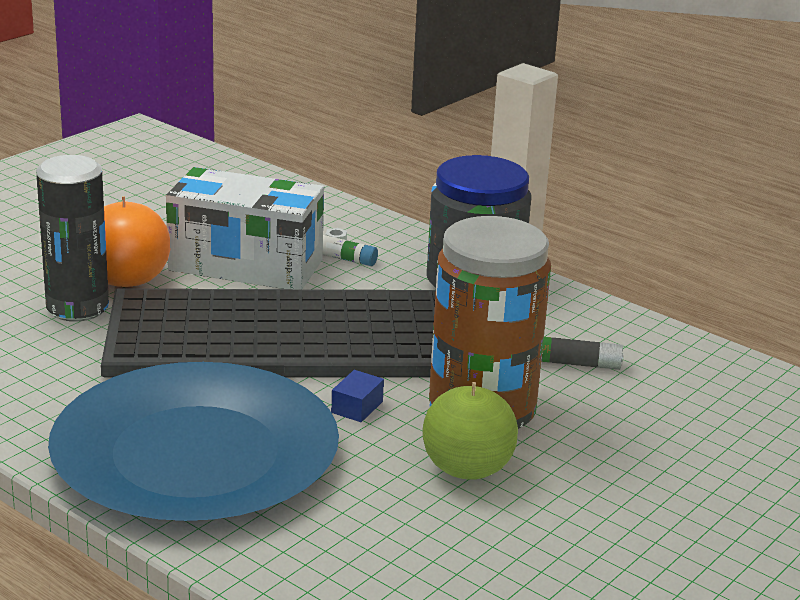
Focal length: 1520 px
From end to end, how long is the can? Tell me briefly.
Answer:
I'd guess 140 millimeters.
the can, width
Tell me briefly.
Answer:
roughly 52 millimeters
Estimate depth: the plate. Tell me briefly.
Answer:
Roughly 1126 millimeters from the viewpoint.
